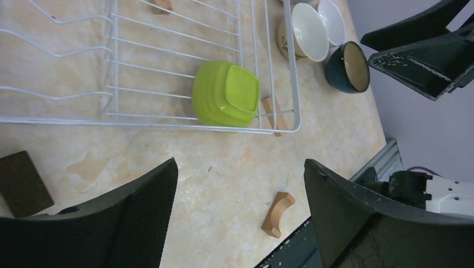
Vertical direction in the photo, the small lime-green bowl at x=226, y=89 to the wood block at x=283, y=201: down.
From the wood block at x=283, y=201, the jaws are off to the left as seen in the photo.
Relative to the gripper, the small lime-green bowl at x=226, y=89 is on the left.
